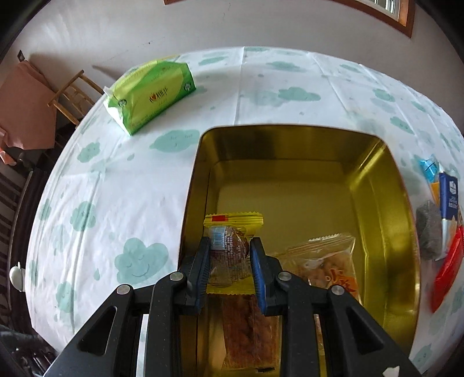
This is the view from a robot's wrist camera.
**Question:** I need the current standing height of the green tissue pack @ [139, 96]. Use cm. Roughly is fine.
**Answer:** I'd say 7 centimeters.

